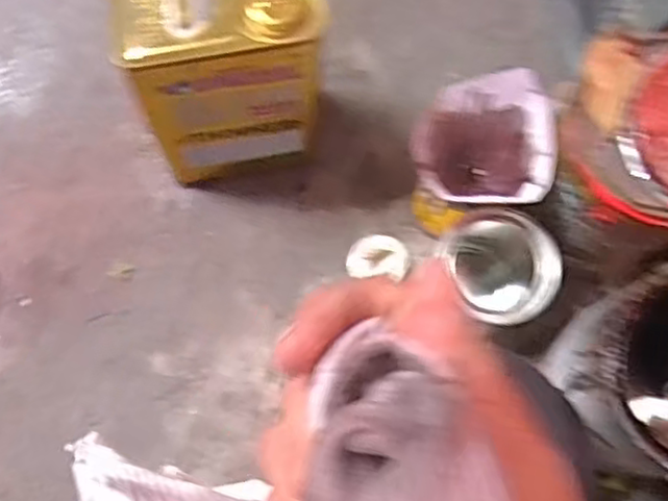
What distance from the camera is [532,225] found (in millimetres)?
641

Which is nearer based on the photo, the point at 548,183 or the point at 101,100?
the point at 548,183

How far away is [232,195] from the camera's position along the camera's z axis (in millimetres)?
777

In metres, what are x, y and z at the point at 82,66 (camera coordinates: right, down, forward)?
(-0.277, -0.202, 0.784)

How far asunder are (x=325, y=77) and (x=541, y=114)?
26.3 centimetres

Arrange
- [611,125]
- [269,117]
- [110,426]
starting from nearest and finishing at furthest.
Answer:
1. [611,125]
2. [269,117]
3. [110,426]

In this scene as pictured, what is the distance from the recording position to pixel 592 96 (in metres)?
0.59

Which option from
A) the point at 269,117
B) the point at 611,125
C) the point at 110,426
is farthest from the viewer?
the point at 110,426

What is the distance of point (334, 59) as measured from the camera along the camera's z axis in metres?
0.80

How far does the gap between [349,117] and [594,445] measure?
41.4cm

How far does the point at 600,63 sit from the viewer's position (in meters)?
0.60

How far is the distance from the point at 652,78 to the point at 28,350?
0.63 meters

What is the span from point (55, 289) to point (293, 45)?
1.234 ft

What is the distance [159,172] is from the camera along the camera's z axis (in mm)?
771

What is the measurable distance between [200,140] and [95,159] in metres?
0.17

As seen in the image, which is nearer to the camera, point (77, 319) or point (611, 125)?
point (611, 125)

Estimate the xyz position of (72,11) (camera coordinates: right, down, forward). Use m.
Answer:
(-0.293, -0.265, 0.800)

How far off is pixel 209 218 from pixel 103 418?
23.9 cm

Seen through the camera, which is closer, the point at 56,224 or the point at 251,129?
the point at 251,129

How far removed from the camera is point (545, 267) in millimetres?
640

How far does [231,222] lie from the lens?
0.77 m

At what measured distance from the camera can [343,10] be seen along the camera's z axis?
32.00 inches

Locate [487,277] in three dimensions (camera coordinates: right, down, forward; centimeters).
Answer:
(15.8, 2.9, 75.9)
